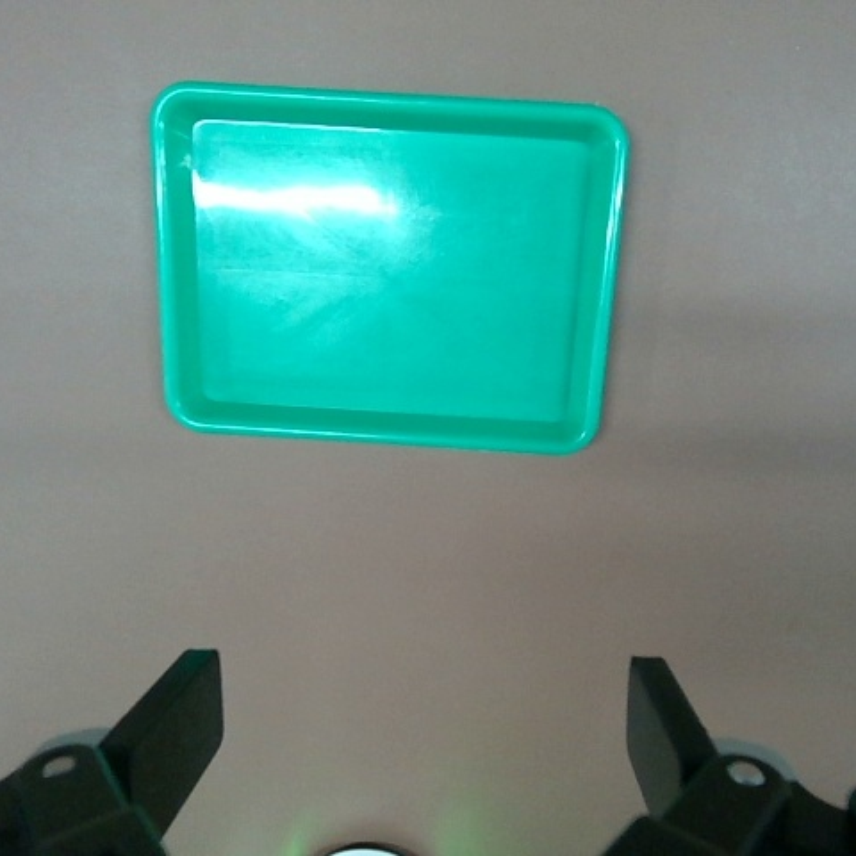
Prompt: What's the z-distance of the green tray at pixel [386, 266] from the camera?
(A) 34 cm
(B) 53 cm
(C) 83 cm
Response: B

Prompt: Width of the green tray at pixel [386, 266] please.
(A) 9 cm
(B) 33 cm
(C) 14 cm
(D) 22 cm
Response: B

